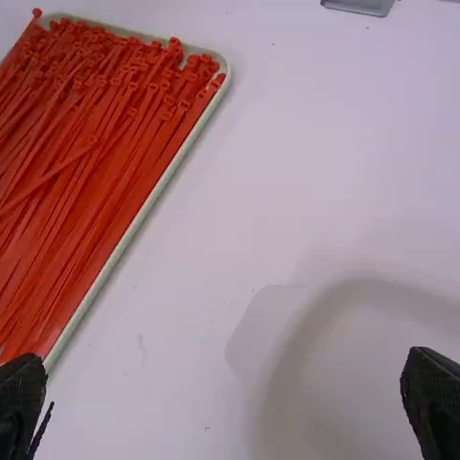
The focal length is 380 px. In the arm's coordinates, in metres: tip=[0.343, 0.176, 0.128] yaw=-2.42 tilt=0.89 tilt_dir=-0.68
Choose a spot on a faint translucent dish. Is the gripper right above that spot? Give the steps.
Faint translucent dish: pixel (365, 364)
Going straight down, the gripper lands at: (274, 387)
Offset right in the picture ≈ 0.054 m
Offset up in the picture ≈ 0.013 m
Picture right, in the arm's axes = (cos(yaw), sin(yaw)) = (cos(-2.42), sin(-2.42)) = (-0.751, -0.661)
Picture up, in the arm's axes = (-sin(yaw), cos(yaw)) = (0.661, -0.751)
Move = offset right · picture right + offset up · picture up = 0.054 · (-0.751, -0.661) + 0.013 · (0.661, -0.751) = (-0.032, -0.045) m
New position = tip + move = (0.343, 0.176) + (-0.032, -0.045) = (0.311, 0.131) m
Length of the move = √((-0.032)² + (-0.045)²) = 0.055 m
Lined up (within 0.02 m)? 0.055 ≥ 0.02, so no
